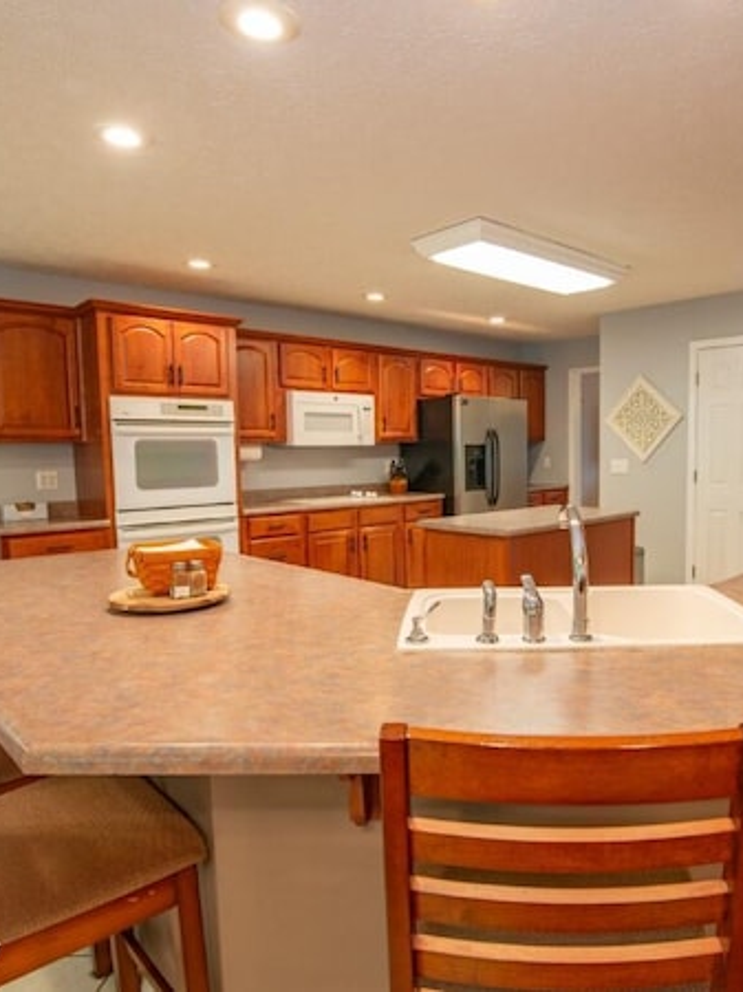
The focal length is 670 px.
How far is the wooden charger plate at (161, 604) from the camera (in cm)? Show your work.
Endpoints: (107, 602), (228, 598)
Real size ≈ 30.5 cm
Apparent size = √((228 − 107)² + (602 − 598)²) = 121 px
Depth = focal length × real size / apparent size = 670 × 30.5 / 121 = 168.9 cm
